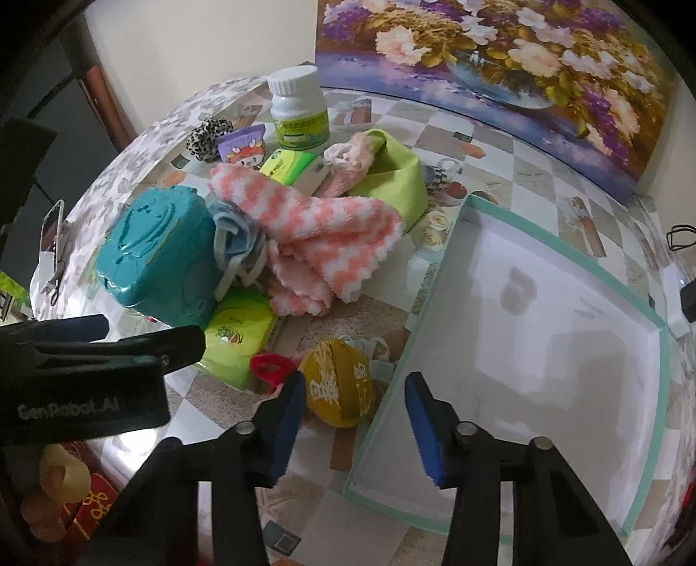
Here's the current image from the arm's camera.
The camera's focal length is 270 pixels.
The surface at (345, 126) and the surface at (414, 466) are 376 millimetres apart.
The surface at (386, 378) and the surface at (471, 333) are 69 millimetres apart.
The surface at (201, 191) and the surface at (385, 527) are 364 millimetres apart.
